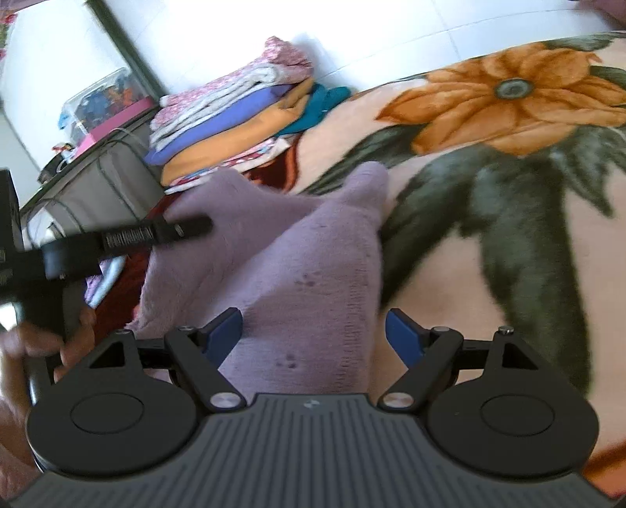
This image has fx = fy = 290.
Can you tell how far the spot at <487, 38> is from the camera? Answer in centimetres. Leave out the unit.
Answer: 52.3
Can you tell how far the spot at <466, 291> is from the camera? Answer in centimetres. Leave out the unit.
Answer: 17.3
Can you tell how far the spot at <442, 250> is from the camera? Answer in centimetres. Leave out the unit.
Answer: 21.3
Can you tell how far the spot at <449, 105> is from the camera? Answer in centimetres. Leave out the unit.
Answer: 43.0
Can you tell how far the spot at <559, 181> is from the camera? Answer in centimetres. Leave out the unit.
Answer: 18.0
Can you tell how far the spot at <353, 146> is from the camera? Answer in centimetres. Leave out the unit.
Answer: 50.4
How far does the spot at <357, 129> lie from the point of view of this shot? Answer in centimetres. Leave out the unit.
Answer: 53.0
